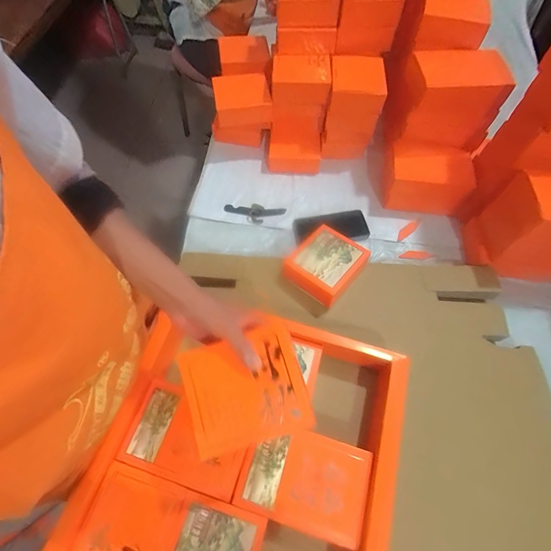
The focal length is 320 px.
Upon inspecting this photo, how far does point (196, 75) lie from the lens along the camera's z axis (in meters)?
1.401

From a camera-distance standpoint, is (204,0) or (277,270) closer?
(277,270)

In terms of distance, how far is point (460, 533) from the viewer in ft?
1.372

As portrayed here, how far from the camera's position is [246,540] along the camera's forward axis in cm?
40.9

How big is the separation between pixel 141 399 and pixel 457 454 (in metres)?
0.452

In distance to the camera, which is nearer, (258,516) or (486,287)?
(258,516)

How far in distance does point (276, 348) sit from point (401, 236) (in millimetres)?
513

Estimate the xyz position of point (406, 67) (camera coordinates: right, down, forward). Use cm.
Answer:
(27.2, -43.5, 67.3)

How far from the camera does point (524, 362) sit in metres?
0.539

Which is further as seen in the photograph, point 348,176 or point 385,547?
point 348,176

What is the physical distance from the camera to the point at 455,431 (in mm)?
454

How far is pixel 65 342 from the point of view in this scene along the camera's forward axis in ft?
0.726

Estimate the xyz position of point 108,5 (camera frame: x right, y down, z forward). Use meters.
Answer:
(-0.994, -1.610, 1.922)

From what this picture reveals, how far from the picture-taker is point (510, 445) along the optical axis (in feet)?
1.416

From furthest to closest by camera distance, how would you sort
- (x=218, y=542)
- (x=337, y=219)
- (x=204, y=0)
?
(x=204, y=0) > (x=337, y=219) > (x=218, y=542)

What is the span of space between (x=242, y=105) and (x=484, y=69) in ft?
1.632

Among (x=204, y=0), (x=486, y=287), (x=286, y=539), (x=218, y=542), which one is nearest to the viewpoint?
(x=218, y=542)

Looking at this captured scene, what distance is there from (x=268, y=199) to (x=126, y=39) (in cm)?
214.0

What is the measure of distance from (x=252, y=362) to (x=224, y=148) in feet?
2.325

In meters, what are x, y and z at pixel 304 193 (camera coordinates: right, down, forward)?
(0.072, -0.205, 0.802)

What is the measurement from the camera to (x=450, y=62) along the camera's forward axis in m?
0.648

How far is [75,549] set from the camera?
15.83 inches

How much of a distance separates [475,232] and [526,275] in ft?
0.437
